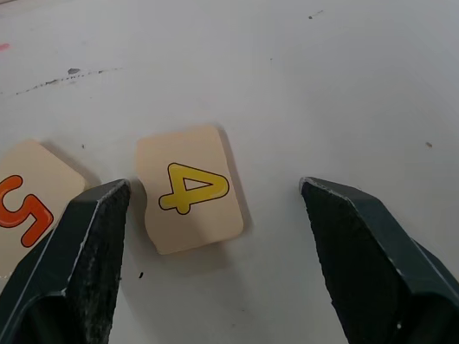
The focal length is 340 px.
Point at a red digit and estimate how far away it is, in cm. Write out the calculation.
Pixel: (33, 208)
Edges: (3, 226), (34, 196)
Apparent size = √((34 - 3)² + (226 - 196)²) = 43 px
Physical size ≈ 1.2 cm
Depth = focal length × physical size / apparent size = 340 × 1.2 / 43 = 9.5 cm
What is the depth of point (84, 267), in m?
0.065
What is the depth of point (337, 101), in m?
0.111
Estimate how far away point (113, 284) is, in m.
0.091
